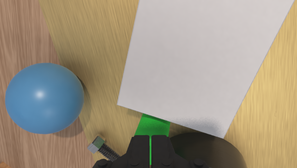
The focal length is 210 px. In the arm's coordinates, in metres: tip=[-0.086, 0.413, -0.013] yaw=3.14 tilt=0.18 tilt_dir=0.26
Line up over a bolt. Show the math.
Bolt: at (102, 148)
Where the gripper would land: (159, 115)
Error right in the picture: about -0.070 m
Error up in the picture: about -0.074 m
Picture right, in the arm's axes = (cos(yaw), sin(yaw)) = (cos(3.14), sin(3.14)) = (-1.000, 0.002)
Picture up, in the arm's axes = (-sin(yaw), cos(yaw)) = (-0.002, -1.000)
Move = error right * picture right + error up * picture up = -0.070 * (-1.000, 0.002) + (-0.074) * (-0.002, -1.000) = (0.070, 0.074) m
New position = tip + move = (-0.086, 0.413) + (0.070, 0.074) = (-0.016, 0.487) m
Length of the move = sqrt(0.070^2 + 0.074^2) = 0.102 m
Lined up before moving (within 0.02 m)? 0.102 >= 0.02, so no
